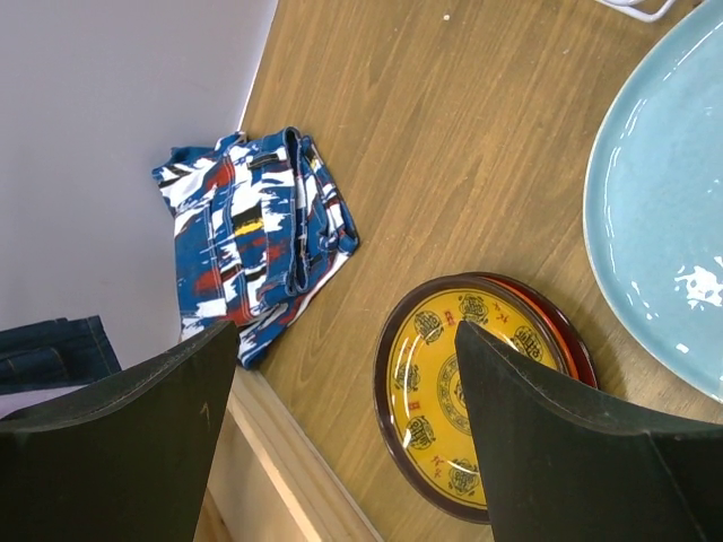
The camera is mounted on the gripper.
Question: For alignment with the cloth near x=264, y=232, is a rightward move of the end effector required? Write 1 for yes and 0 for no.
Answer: 0

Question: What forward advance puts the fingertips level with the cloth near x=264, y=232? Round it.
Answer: 26 cm.

